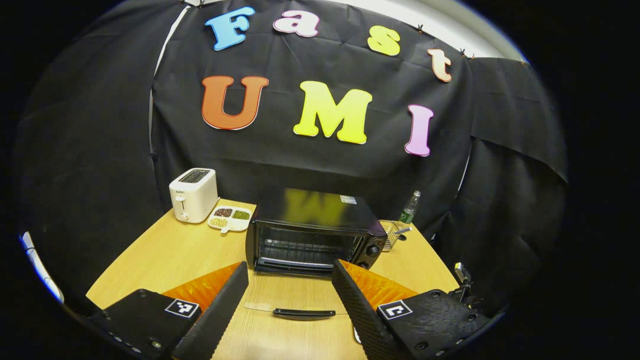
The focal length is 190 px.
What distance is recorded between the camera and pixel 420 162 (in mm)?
870

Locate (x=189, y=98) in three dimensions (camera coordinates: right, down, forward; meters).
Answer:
(-0.561, -0.422, 0.612)

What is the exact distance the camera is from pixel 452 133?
819 millimetres

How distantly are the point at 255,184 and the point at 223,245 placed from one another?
0.400 m

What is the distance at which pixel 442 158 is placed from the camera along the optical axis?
0.864 m

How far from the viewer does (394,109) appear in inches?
32.07

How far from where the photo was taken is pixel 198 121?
2.188 feet

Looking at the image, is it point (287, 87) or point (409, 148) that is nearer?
point (287, 87)

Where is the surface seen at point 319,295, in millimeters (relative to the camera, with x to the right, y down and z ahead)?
(8, 317, 379)

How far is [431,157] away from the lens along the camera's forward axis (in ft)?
2.826

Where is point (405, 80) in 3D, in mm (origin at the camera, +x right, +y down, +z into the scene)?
(452, -567, 756)

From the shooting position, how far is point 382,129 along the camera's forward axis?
830 millimetres

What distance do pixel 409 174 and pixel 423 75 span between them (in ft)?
2.004

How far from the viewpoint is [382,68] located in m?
0.745

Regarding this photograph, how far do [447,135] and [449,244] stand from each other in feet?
2.346

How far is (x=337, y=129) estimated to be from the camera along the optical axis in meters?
0.823

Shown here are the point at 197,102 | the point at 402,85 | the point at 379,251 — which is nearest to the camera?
the point at 379,251

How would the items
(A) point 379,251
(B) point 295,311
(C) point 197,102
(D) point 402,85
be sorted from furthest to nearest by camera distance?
(D) point 402,85
(C) point 197,102
(A) point 379,251
(B) point 295,311

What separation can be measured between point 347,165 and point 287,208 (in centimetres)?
48.6

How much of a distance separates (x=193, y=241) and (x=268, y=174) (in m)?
0.466

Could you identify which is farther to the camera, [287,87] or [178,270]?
[287,87]

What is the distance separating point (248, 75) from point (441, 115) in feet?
3.159

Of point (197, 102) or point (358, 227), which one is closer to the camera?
point (358, 227)
